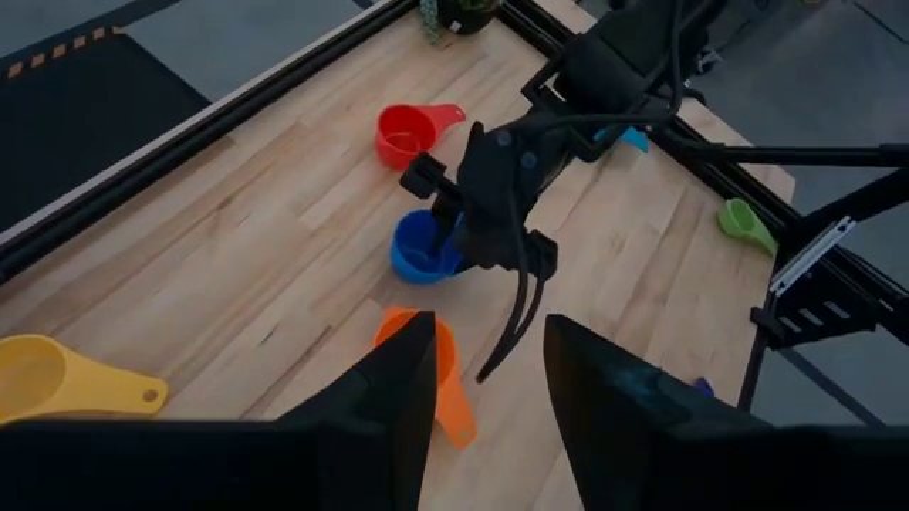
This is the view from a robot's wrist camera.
[request] If a push sent the orange cup seen at [452, 406] sliding toward the yellow measuring cup seen at [54, 382], which direction would it head from the camera's viewpoint, right or left?
[A] left [B] right
[reply] A
[request] To line the yellow measuring cup seen at [54, 382] up horizontally with the blue cup seen at [421, 267] in the image, which way should it slide, left or right?
[A] right [B] left
[reply] A
[request] Which of the yellow measuring cup seen at [54, 382] or the blue cup seen at [421, 267] has the larger y coordinate if y increases upward in the image?
[A] the blue cup [B] the yellow measuring cup
[reply] A
[request] If the gripper shifted slightly right, as seen from its camera, would its distance to the blue cup seen at [421, 267] become larger or smaller?
[A] smaller [B] larger
[reply] B
[request] Which of the orange cup seen at [452, 406] or the blue cup seen at [421, 267] sits with a smaller gap to the image's upper border?
[A] the blue cup [B] the orange cup
[reply] A
